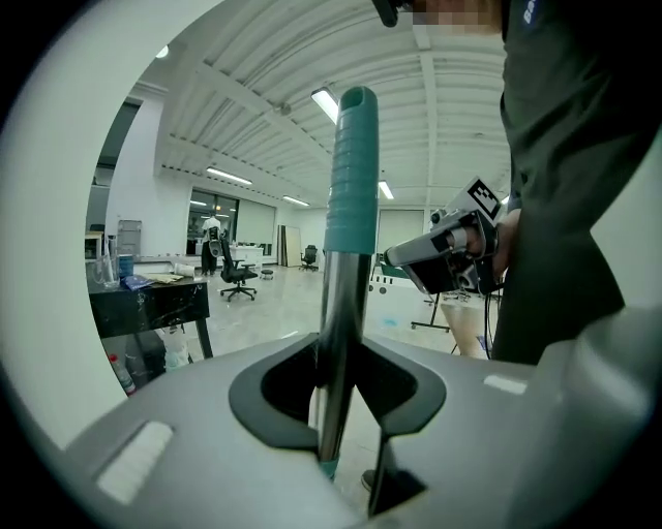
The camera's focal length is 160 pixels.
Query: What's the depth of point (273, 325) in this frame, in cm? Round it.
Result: Around 180 centimeters.
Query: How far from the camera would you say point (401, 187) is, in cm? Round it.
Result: 376 centimeters from the camera.
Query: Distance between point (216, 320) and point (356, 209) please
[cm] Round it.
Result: That's roughly 231 centimeters.
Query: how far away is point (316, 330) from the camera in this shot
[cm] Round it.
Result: Its depth is about 182 centimeters.
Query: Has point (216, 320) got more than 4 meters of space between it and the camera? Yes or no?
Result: no
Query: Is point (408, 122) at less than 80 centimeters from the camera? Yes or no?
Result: no
